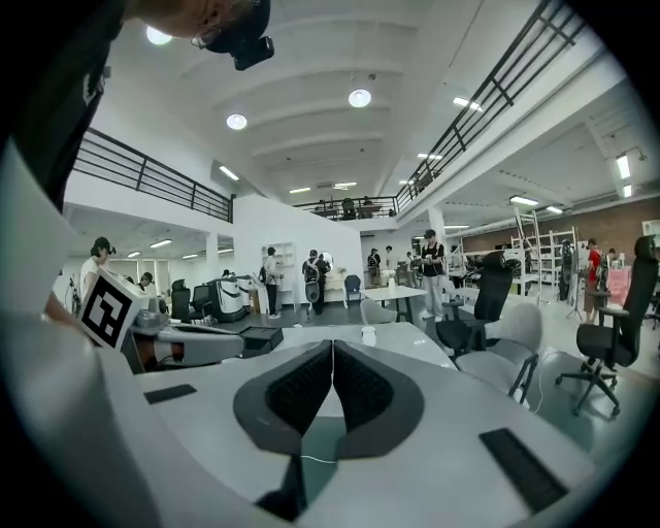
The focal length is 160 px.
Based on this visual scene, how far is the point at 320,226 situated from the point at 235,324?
3.406 metres

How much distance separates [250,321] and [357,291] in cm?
283.2

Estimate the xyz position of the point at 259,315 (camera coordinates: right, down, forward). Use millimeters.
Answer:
(-1990, 1372, 3886)

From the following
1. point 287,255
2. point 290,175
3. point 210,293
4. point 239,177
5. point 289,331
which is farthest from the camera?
point 290,175

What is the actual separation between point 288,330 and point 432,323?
8.898 feet

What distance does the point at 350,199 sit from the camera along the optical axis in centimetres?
612.5

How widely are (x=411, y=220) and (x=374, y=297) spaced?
402.7 cm

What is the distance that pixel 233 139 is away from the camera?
4.344m

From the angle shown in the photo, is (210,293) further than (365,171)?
No

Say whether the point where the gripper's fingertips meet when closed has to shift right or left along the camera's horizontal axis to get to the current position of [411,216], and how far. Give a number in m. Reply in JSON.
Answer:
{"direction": "right", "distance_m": 2.509}

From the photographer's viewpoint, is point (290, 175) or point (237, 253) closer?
point (237, 253)

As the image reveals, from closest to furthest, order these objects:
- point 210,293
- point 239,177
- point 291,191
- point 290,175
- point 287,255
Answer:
1. point 210,293
2. point 287,255
3. point 239,177
4. point 290,175
5. point 291,191

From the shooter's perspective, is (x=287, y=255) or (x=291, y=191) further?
(x=291, y=191)

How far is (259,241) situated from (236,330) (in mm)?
2658

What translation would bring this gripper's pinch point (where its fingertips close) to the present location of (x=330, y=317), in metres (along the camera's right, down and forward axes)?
(-0.043, 1.159, 3.368)

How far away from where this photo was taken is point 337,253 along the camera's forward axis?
4.426 meters

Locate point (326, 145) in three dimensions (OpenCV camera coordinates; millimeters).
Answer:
(-268, -5047, 5668)

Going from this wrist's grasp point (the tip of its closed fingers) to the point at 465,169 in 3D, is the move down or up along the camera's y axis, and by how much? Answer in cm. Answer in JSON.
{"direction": "up", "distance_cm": 172.8}

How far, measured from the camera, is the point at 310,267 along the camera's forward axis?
3.530 meters

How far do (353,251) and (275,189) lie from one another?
623.5cm

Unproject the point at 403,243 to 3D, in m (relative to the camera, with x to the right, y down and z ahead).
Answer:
(2.886, -0.841, 5.967)

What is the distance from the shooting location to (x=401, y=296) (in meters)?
1.640

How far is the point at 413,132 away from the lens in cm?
387.9

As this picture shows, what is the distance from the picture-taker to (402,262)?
5934mm

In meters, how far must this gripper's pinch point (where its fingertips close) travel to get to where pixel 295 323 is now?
3.415

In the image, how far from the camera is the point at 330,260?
4.418m

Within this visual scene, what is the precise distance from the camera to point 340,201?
6201 millimetres
